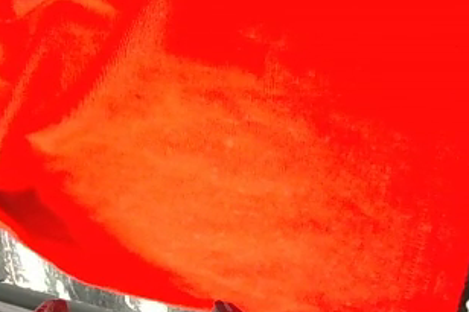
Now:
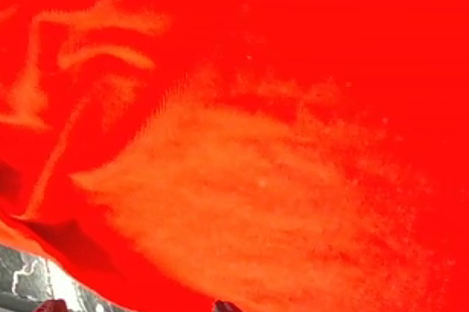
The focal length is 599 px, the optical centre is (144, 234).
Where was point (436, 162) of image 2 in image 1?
[411, 117]
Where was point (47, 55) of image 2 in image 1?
[2, 0]
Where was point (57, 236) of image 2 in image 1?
[12, 204]
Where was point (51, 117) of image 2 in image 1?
[6, 72]
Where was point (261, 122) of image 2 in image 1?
[228, 74]
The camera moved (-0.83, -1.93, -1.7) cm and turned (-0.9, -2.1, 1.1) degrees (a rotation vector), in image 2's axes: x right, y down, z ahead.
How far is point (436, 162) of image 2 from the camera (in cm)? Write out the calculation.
Match in image 1: (411, 117)
Lens distortion: small
Corrected for the turn = (411, 117) rotated by (0.9, 2.1, -1.1) degrees = (436, 100)
Disparity in y = 100 - 162 = -62 px
Pixels from centre = 100 - 234 = -134 px
Depth = (focal length * move down - pixels from centre * move ahead) / disparity = (599 * (-1.93) - (-134) * (-1.7)) / (-62) = (-1156.07 - 227.8) / (-62) = -1383.87 / (-62) = 22.3 cm
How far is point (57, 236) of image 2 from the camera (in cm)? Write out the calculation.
Match in image 1: (12, 204)
Lens distortion: small
Corrected for the turn = (12, 204) rotated by (0.9, 2.1, -1.1) degrees = (34, 197)
Disparity in y = 197 - 236 = -39 px
Pixels from centre = 197 - 234 = -37 px
Depth = (focal length * move down - pixels from centre * move ahead) / disparity = (599 * (-1.93) - (-37) * (-1.7)) / (-39) = (-1156.07 - 62.9) / (-39) = -1218.97 / (-39) = 31.3 cm
